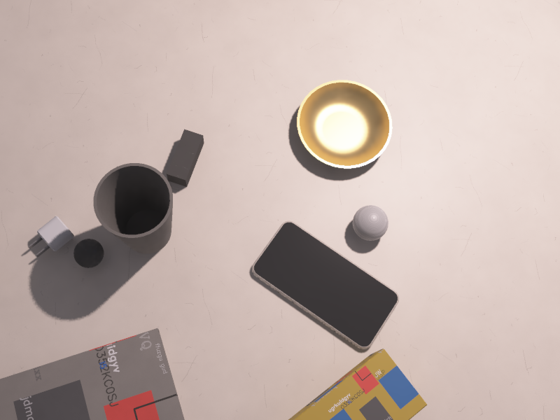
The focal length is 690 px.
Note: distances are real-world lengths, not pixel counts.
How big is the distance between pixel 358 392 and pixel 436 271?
18.6 cm

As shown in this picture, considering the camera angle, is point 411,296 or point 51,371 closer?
point 51,371

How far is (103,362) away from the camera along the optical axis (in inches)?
27.96

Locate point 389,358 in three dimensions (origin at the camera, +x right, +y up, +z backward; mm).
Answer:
(108, -146, -675)

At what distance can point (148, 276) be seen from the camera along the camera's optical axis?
0.753 m

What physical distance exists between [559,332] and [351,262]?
0.806 ft

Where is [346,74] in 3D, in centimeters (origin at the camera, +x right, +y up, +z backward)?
(8.1, 16.6, -84.1)

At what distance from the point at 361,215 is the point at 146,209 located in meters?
0.240

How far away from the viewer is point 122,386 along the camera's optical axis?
0.705 m

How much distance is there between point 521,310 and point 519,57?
0.322 meters

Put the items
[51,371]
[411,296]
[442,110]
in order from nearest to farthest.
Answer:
[51,371]
[411,296]
[442,110]

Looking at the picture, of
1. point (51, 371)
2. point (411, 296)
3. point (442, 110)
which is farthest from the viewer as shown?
point (442, 110)

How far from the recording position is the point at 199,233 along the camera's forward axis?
77.1cm

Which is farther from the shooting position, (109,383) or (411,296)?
(411,296)

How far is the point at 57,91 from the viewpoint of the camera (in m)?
0.810

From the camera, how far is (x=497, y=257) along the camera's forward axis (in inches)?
30.93

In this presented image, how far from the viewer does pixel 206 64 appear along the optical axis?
2.734 feet

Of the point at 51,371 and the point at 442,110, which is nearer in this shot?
the point at 51,371

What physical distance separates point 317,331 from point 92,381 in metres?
0.242

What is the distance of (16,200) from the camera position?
76.9 cm

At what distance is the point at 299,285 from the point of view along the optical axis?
2.470 feet

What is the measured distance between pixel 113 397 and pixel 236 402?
127 millimetres

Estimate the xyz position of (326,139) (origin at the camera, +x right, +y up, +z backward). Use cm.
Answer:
(5.5, 8.3, -81.0)
